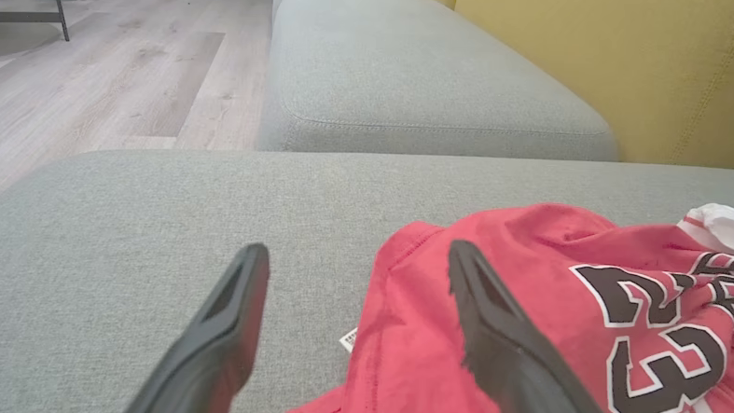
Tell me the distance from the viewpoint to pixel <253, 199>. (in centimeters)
37.4 centimeters
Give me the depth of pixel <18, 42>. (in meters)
1.847 meters
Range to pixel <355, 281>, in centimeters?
29.7 centimeters
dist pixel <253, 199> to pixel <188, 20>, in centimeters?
245.7 centimeters
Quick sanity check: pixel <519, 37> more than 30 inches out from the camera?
yes
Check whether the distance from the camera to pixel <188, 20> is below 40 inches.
no
